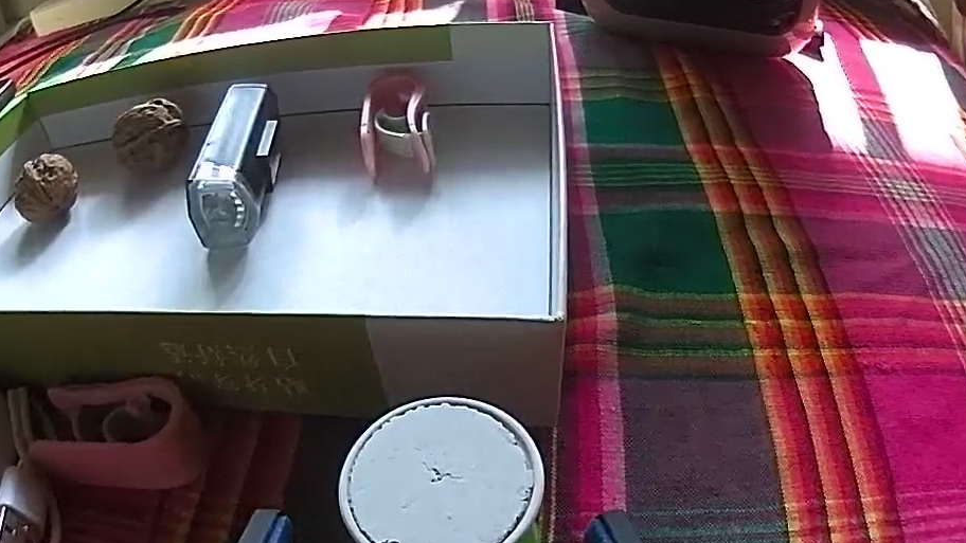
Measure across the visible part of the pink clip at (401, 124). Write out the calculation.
Physical size ≈ 2.3 cm
Endpoints: (359, 130), (427, 121)
Size in the image = √((427 − 359)² + (130 − 121)²) = 69 px
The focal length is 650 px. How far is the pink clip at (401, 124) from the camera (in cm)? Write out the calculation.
Distance from the camera = focal length × physical size / size in the image = 650 × 2.3 / 69 = 21.7 cm
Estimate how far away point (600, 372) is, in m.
0.155
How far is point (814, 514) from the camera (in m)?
0.123
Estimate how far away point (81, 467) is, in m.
0.140
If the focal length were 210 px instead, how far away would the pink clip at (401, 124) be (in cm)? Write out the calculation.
Distance from the camera = focal length × physical size / size in the image = 210 × 2.3 / 69 = 7.0 cm
